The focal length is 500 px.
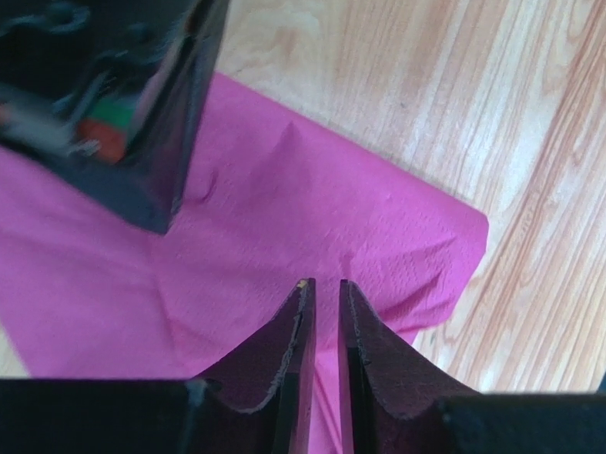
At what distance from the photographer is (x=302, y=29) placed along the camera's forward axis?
0.165 metres

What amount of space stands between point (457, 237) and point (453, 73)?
0.192 ft

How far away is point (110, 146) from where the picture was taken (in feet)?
0.246

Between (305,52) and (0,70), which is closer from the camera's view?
(0,70)

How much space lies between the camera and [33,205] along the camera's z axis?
0.164 meters

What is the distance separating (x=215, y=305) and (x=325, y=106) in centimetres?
7.9

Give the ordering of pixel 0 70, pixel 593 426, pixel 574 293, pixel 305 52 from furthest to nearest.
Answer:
1. pixel 574 293
2. pixel 305 52
3. pixel 0 70
4. pixel 593 426

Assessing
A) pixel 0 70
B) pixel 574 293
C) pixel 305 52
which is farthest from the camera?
pixel 574 293

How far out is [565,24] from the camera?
0.176 metres

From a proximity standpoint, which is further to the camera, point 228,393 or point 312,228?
point 312,228

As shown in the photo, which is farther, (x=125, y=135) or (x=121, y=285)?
(x=121, y=285)

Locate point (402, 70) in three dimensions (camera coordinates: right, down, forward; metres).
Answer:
(0.035, -0.054, 0.172)

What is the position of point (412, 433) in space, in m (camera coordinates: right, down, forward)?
(0.009, 0.017, 0.041)

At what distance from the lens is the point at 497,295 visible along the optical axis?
0.624 ft

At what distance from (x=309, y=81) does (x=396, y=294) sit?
0.081 meters

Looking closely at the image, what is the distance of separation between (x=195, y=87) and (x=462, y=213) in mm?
111

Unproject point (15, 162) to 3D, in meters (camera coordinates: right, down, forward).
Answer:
(-0.090, -0.020, 0.161)

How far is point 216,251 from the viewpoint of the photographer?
17.4 cm

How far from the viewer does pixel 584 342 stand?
0.199 metres

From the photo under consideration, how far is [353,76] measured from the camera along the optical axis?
0.170 meters

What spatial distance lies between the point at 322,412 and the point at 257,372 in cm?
11.8

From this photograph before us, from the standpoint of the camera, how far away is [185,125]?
4.56 inches

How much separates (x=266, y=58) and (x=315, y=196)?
0.048m
